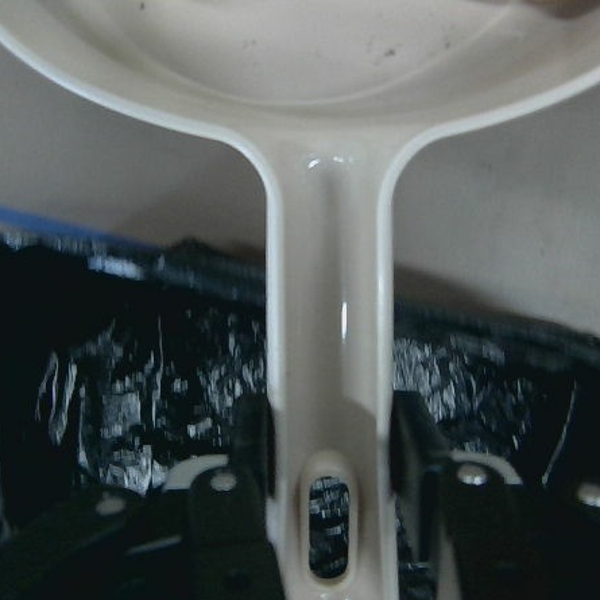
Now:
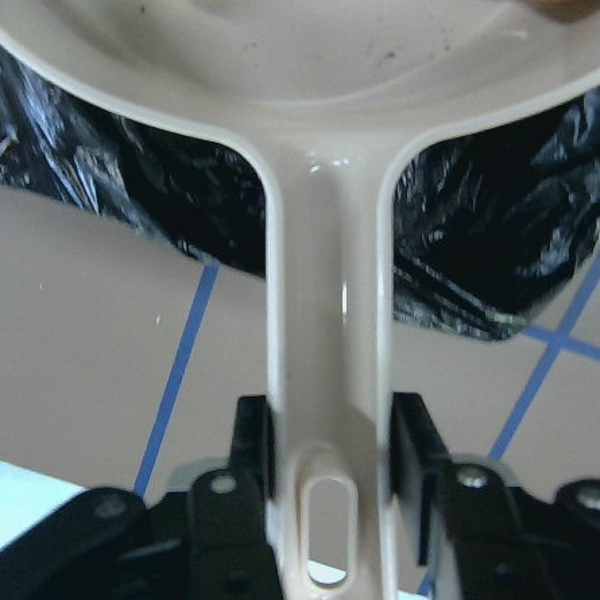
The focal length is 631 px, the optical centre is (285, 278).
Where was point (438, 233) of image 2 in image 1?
out of view
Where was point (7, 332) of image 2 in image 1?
out of view
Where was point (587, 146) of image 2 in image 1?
out of view
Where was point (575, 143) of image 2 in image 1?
out of view
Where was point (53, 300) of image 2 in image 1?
out of view
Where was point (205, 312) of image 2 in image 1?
out of view
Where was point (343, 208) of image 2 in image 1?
moved
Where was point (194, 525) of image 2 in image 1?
on the gripper
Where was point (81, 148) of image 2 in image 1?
out of view
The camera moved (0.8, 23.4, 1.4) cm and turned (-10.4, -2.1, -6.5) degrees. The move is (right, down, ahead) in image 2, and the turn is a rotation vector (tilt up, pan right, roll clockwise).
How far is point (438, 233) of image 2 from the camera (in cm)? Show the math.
In image 1: out of view, so can't triangulate
Depth by eye ≈ 36.5 cm
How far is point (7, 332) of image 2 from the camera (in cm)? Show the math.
In image 1: out of view, so can't triangulate
Depth by eye ≈ 44.9 cm
